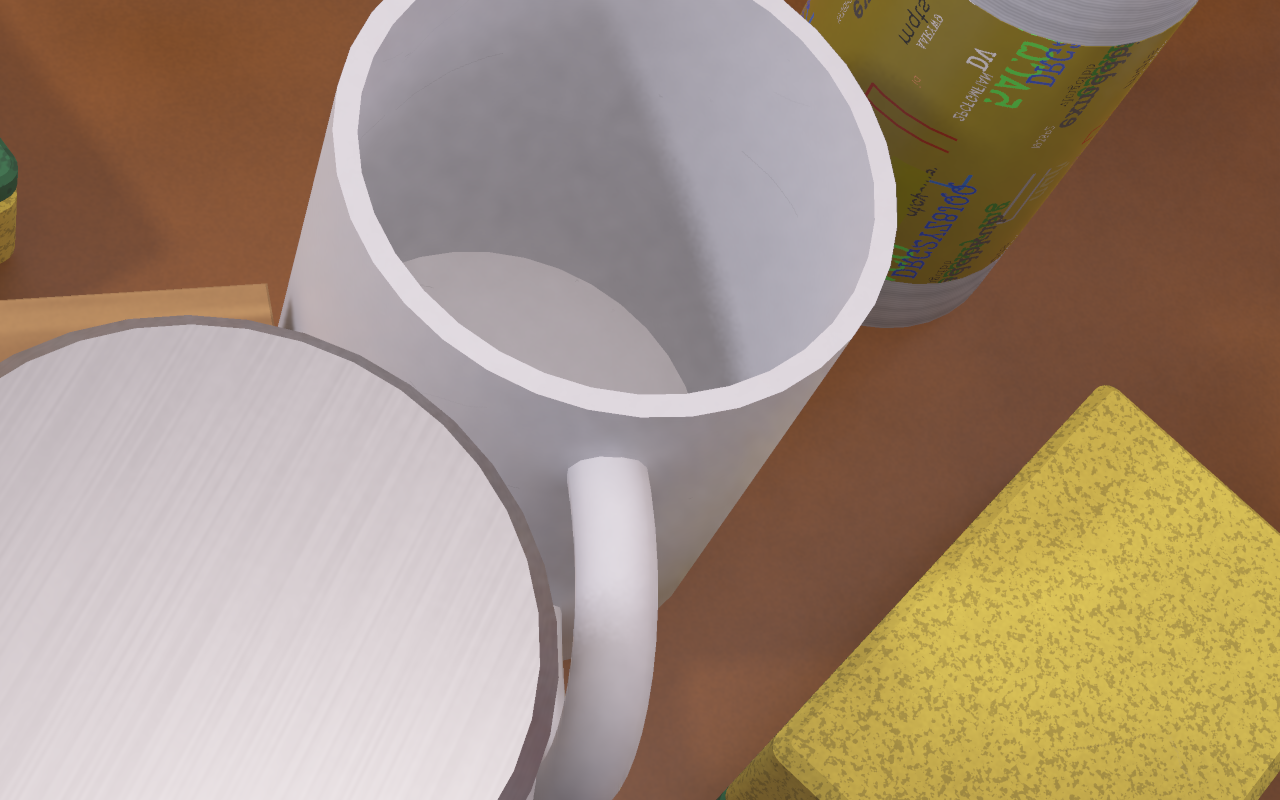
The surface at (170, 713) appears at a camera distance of 17.2 cm.
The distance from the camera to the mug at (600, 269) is 36.1 cm.
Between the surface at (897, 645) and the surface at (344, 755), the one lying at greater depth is the surface at (897, 645).
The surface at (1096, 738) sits 31.9 cm from the camera.
